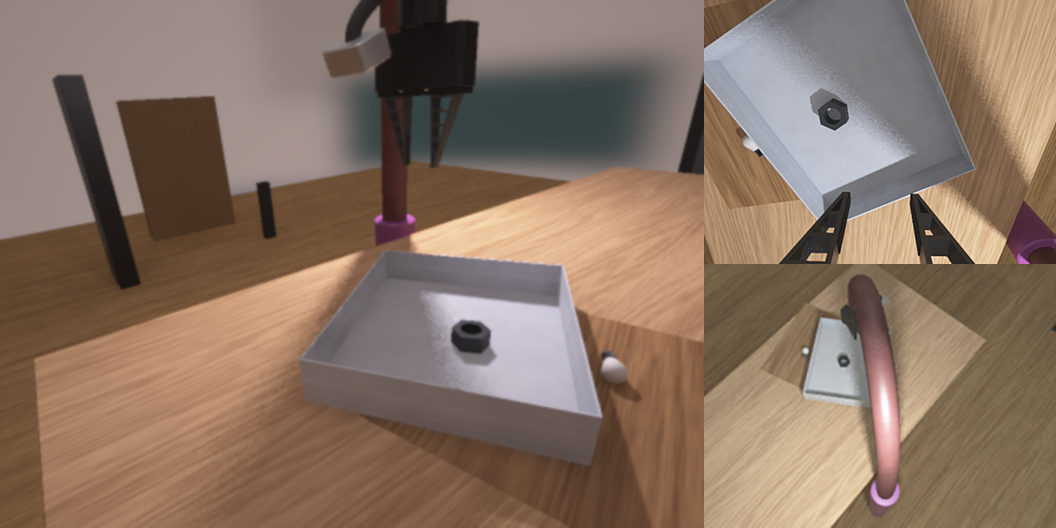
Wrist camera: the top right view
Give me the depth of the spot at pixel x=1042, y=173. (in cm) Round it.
Its depth is about 126 centimetres.

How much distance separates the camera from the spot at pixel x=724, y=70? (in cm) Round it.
Approximately 29 centimetres.

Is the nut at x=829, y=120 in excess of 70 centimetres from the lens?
No

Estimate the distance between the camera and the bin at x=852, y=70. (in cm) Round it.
29 centimetres or so.

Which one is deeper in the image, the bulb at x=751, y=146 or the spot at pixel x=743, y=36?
Probably the bulb at x=751, y=146.

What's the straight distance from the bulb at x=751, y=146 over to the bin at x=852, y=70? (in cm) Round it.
Looks like 20 centimetres.

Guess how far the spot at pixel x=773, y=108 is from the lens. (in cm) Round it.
Depth: 31 centimetres.

